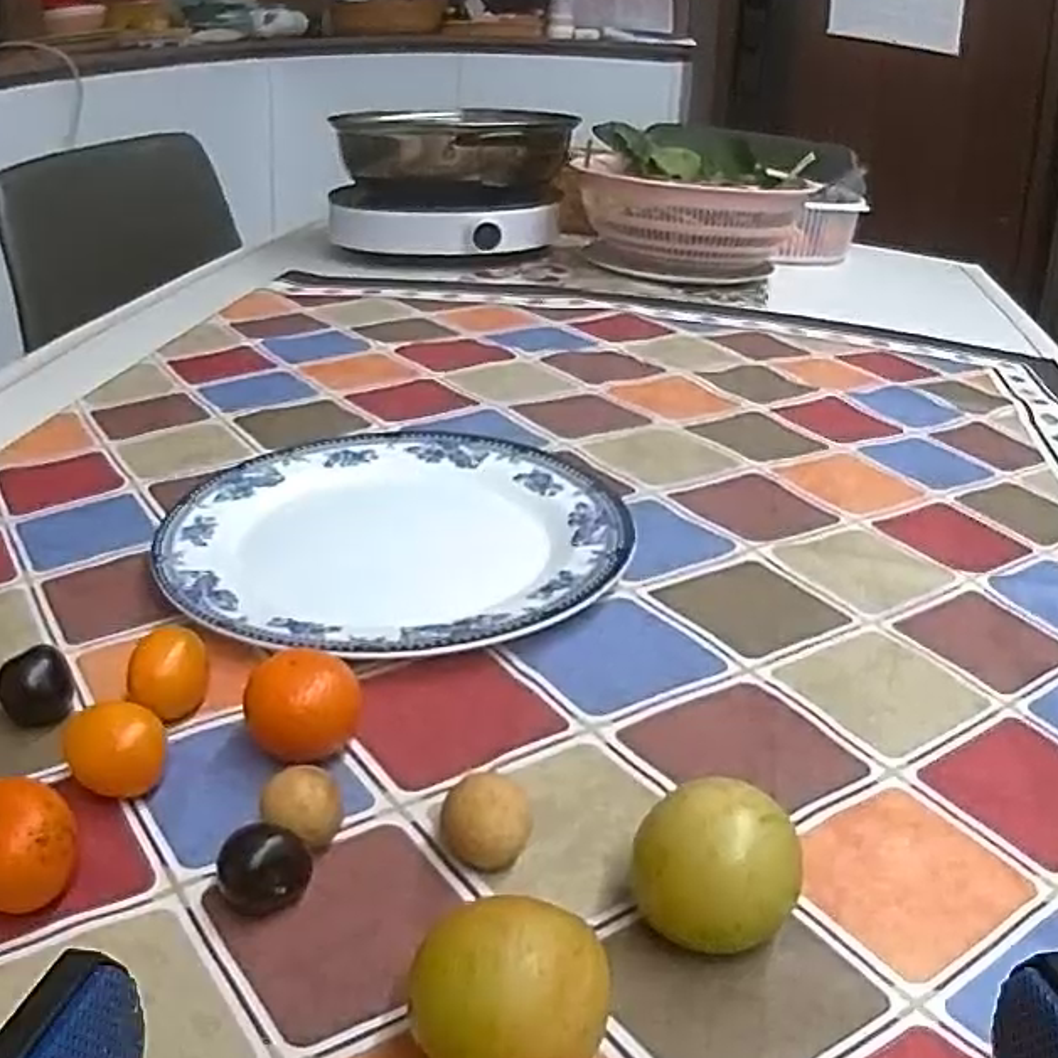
> Does the paler green fruit at pixel (716, 870) measure less than 4 in from side to side?
yes
> Of the paler green fruit at pixel (716, 870) and the metal pot, which is a longer way from the camera? Reply in plain English.
Looks like the metal pot.
